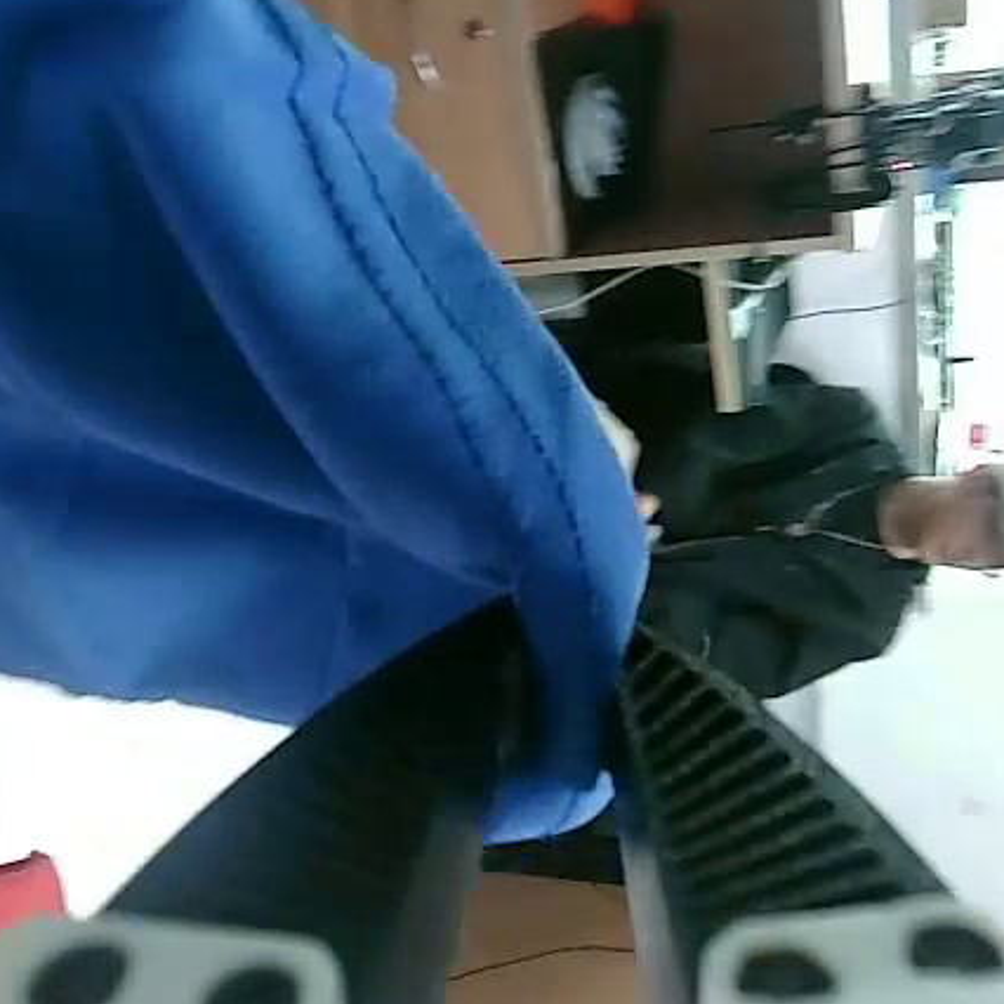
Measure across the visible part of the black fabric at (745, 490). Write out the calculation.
Real size ≈ 42.5 cm
Edges: (660, 515), (893, 447)
Size in pixels = √((893 - 660)² + (515 - 447)²) = 243 px
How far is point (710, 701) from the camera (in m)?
0.114
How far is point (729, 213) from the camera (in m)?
1.262
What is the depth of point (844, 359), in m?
2.142
